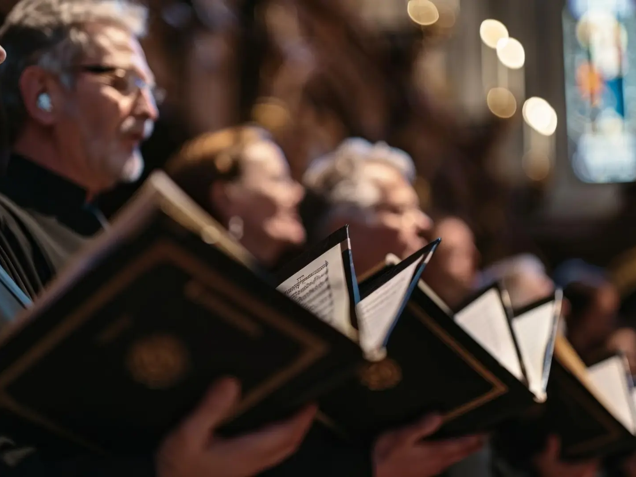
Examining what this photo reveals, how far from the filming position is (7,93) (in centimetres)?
236

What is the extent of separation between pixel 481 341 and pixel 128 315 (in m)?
1.02

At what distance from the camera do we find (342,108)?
23.7 ft

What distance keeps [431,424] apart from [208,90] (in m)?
3.84

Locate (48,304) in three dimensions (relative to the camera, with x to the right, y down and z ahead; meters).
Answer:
(-0.30, 0.07, 1.09)

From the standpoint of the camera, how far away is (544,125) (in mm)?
13867

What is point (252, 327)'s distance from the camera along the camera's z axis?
3.70 ft

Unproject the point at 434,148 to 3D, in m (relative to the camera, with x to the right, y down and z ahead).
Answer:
(1.08, -0.84, 9.13)

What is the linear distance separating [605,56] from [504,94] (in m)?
1.94

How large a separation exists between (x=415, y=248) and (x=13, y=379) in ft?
7.00

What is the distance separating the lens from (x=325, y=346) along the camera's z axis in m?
1.14

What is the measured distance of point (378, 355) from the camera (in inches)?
47.2

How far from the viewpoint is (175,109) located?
15.8ft

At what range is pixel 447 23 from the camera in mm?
9722

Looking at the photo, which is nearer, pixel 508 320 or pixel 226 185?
pixel 508 320

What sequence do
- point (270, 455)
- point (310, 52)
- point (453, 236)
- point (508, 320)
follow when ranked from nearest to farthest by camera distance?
point (270, 455)
point (508, 320)
point (453, 236)
point (310, 52)

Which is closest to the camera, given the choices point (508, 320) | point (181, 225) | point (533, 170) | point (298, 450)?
point (181, 225)

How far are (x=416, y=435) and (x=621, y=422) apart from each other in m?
0.96

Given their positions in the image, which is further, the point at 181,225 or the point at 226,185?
the point at 226,185

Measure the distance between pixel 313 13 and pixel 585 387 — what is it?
16.8ft

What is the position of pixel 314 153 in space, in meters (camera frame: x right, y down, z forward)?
(-0.03, -0.53, 6.07)

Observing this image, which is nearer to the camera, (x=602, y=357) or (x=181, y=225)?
(x=181, y=225)

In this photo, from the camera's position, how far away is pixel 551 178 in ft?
43.9
